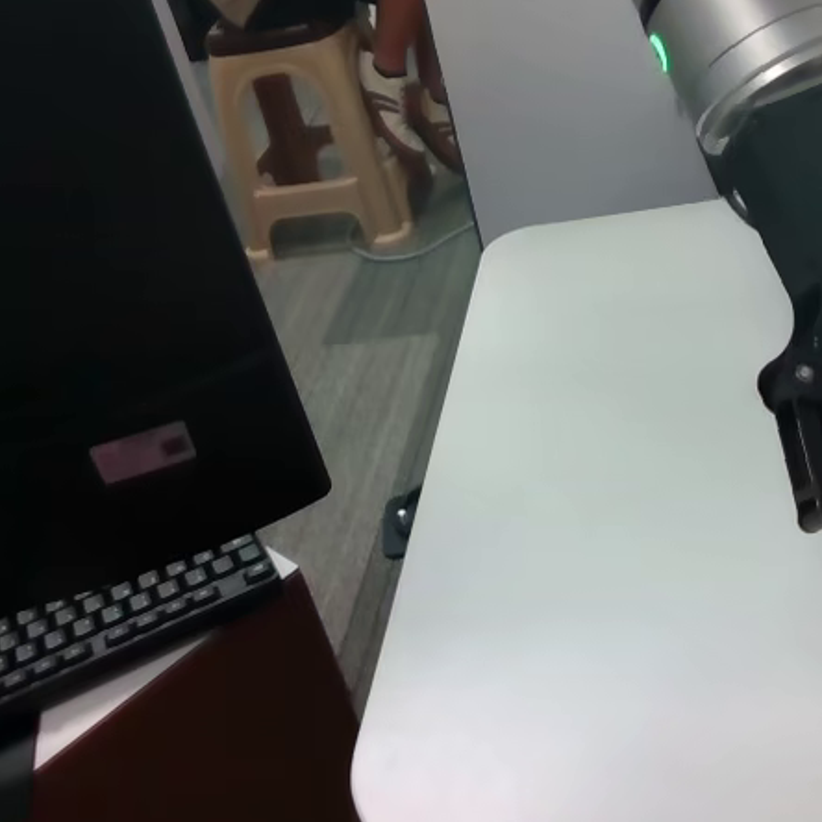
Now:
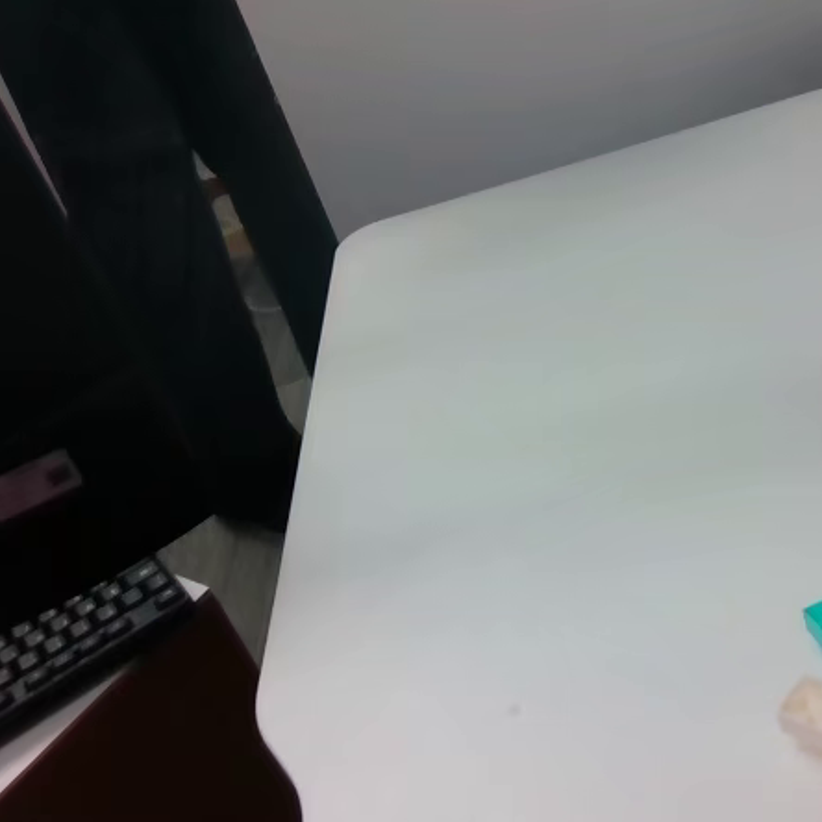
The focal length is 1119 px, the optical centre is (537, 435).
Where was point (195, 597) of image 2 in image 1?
[283, 574]
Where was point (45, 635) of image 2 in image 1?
[132, 591]
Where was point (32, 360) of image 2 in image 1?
[166, 331]
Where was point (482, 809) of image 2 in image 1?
out of view
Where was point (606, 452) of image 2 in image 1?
[755, 544]
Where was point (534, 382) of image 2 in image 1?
[681, 445]
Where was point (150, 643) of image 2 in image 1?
[234, 616]
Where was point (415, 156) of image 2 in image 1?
[574, 159]
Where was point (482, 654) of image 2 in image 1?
[600, 758]
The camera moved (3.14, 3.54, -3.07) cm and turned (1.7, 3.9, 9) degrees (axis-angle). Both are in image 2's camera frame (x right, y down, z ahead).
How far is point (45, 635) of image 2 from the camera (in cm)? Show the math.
Match in image 1: (132, 591)
Lens distortion: small
With the camera's turn undone = (132, 591) rotated by (-1.7, -3.9, -9) degrees = (75, 699)
Disparity in y = 699 − 635 = 64 px
Pixels from centre = 699 − 435 = 264 px
Depth = (focal length × move down − pixels from centre × move ahead) ÷ disparity = (1119 × 3.54 − 264 × (-3.07)) ÷ 64 = (3961.26 − (-810.48)) ÷ 64 = 4771.74 ÷ 64 = 74.6 cm
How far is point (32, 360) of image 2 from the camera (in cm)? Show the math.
Match in image 1: (166, 331)
Lens distortion: small
With the camera's turn undone = (166, 331) rotated by (-1.7, -3.9, -9) degrees = (71, 429)
Disparity in y = 429 − 360 = 69 px
Pixels from centre = 429 − 435 = -6 px
Depth = (focal length × move down − pixels from centre × move ahead) ÷ disparity = (1119 × 3.54 − (-6) × (-3.07)) ÷ 69 = (3961.26 − 18.42) ÷ 69 = 3942.84 ÷ 69 = 57.1 cm
